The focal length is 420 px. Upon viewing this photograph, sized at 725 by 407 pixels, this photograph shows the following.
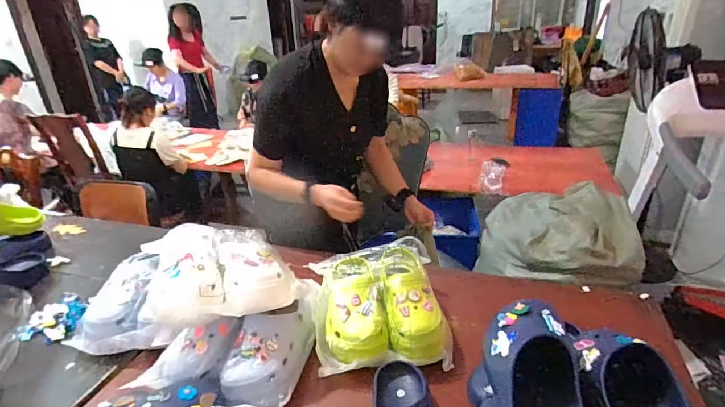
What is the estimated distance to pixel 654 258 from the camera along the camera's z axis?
7.076 feet

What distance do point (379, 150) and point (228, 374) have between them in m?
0.869

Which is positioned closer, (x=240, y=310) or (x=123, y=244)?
(x=240, y=310)

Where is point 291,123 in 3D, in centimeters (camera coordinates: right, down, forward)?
(-19.4, -22.0, 114.2)

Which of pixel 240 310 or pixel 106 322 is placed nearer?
pixel 240 310

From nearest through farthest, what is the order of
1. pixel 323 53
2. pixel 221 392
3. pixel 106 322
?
1. pixel 221 392
2. pixel 106 322
3. pixel 323 53

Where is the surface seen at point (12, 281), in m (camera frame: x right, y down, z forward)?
(-0.852, 0.189, 1.017)

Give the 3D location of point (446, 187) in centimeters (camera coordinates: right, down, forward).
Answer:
(47.2, -8.8, 234.8)

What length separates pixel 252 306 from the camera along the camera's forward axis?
2.405 feet

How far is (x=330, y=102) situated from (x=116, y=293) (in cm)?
69.6

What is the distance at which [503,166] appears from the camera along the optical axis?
2.209 meters

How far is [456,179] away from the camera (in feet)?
7.590

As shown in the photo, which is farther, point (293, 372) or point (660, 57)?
point (660, 57)

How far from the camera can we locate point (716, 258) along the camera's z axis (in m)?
1.935

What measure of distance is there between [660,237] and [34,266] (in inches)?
102.36

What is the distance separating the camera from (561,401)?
481 millimetres

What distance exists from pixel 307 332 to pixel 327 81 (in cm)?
66.9

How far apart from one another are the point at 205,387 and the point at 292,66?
784mm

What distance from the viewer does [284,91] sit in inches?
43.64

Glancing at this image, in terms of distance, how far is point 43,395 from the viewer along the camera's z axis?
75.3 cm

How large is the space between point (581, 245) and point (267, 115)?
44.42 inches

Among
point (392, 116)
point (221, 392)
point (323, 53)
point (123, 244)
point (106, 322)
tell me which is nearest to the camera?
point (221, 392)

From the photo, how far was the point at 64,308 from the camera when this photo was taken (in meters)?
0.935
